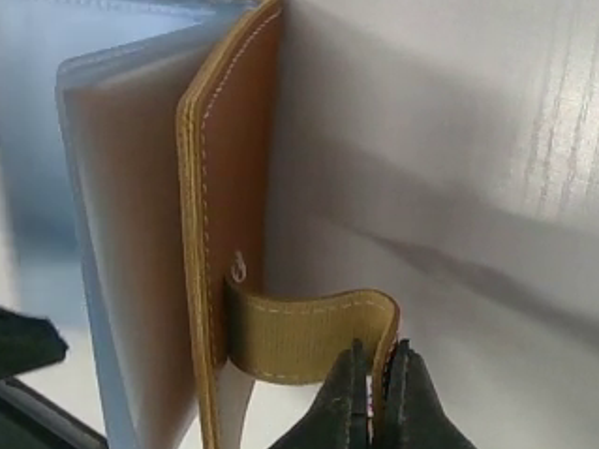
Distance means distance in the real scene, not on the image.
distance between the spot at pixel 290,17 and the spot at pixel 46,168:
7 centimetres
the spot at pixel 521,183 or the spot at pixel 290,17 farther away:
the spot at pixel 290,17
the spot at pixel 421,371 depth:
13 centimetres
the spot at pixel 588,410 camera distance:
15 centimetres
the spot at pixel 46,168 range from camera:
19 centimetres
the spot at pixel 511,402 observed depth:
17 centimetres
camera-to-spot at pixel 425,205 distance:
17 centimetres
